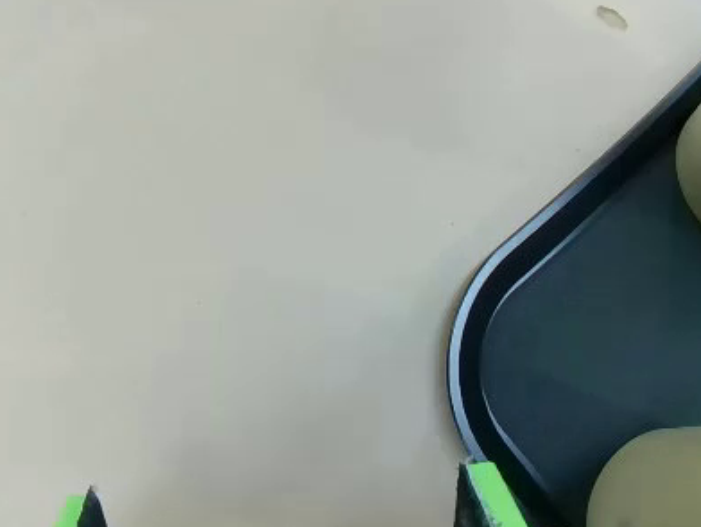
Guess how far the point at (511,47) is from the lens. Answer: 26.6 cm.
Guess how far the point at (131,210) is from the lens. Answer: 24.5 cm.
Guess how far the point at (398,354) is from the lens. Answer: 23.4 cm.
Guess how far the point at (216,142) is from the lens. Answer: 25.2 cm.
